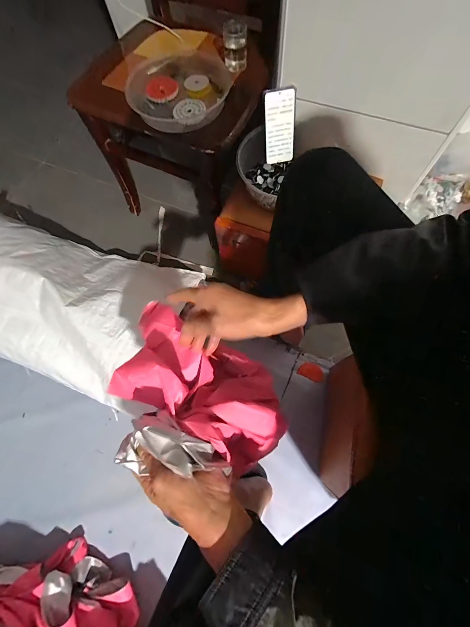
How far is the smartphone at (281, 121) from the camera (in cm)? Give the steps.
Opposite edges: (279, 88), (279, 163)
Actual size across the view: about 18.3 cm
Size in the image = 163 - 88 = 75 px
Focal length: about 280 px
Depth = focal length * actual size / size in the image = 280 * 18.3 / 75 = 68.3 cm
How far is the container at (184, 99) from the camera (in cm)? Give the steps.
Opposite edges: (124, 89), (230, 89)
Actual size across the view: about 24.5 cm
Size in the image = 230 - 124 = 106 px
Depth = focal length * actual size / size in the image = 280 * 24.5 / 106 = 64.7 cm
